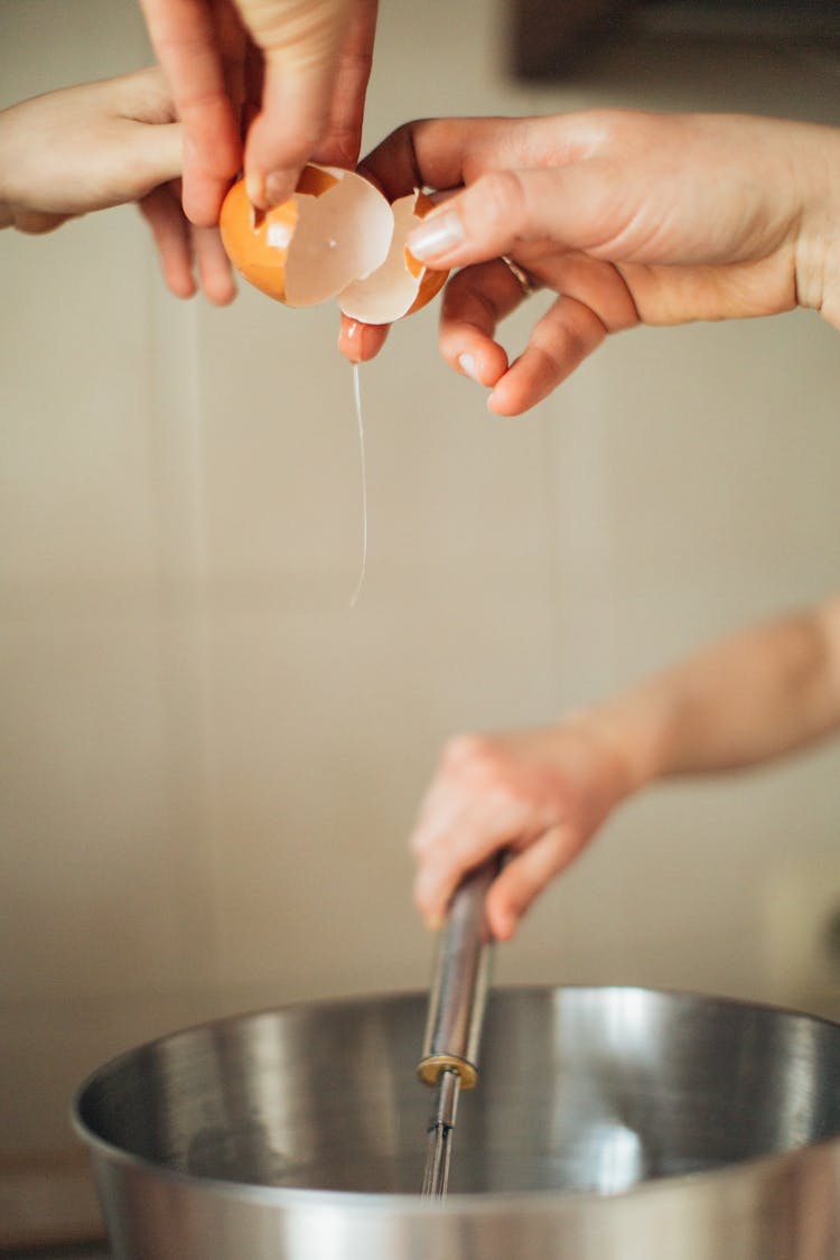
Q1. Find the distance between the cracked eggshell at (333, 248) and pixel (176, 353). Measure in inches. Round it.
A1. My estimate is 8 in.

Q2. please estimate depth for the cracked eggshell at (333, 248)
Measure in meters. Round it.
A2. Depth: 0.51 m.

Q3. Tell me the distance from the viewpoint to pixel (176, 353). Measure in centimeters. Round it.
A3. Somewhere near 70 cm.

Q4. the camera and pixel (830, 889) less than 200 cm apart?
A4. yes

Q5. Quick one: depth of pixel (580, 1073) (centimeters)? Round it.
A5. That's 51 cm.

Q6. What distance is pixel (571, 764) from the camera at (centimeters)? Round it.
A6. Pixel (571, 764) sits about 46 cm away.

